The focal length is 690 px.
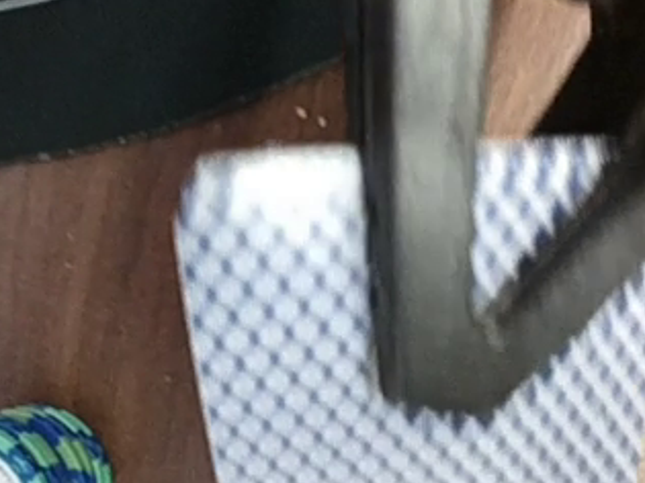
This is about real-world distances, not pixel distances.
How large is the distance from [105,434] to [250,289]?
12.9 cm

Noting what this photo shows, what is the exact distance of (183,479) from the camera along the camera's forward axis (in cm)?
18.3

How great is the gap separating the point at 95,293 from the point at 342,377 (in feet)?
0.39

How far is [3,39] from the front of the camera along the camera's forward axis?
18.1 centimetres

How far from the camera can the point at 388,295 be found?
77 mm

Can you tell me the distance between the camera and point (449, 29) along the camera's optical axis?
62mm

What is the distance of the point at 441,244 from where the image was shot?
73mm

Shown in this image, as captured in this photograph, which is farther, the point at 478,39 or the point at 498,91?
the point at 498,91

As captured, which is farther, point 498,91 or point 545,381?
point 498,91

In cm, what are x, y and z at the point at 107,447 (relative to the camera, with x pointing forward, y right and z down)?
(18.5, -6.2, 5.8)

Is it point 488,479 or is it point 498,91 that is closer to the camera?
point 488,479

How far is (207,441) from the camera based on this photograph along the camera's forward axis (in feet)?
0.59

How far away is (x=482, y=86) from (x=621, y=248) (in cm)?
2.6

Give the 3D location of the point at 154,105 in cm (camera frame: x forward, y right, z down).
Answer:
(17.5, -4.4, -3.5)

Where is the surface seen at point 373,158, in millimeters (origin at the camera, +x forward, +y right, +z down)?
(72, 5, -9)

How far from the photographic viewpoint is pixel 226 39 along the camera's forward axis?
0.17 meters

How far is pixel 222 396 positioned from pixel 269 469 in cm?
1.3

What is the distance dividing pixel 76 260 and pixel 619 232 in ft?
0.49

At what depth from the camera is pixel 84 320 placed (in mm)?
184

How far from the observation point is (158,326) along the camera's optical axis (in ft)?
0.59

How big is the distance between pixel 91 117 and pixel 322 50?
0.07m

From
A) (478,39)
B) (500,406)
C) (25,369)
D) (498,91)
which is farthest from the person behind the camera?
(25,369)

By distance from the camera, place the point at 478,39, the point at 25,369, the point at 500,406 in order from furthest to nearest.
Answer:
the point at 25,369 → the point at 500,406 → the point at 478,39
